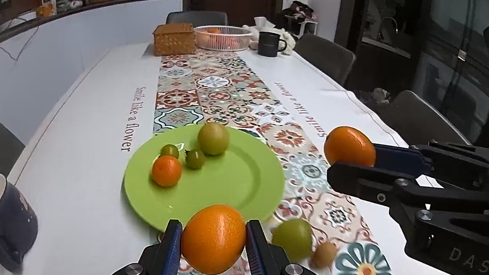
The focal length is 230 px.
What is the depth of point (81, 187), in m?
0.308
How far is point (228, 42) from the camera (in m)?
0.832
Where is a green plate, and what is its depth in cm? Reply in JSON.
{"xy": [244, 178], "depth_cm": 32.6}
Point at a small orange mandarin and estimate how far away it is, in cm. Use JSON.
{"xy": [345, 144], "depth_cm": 11.7}
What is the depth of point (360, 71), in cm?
168.8
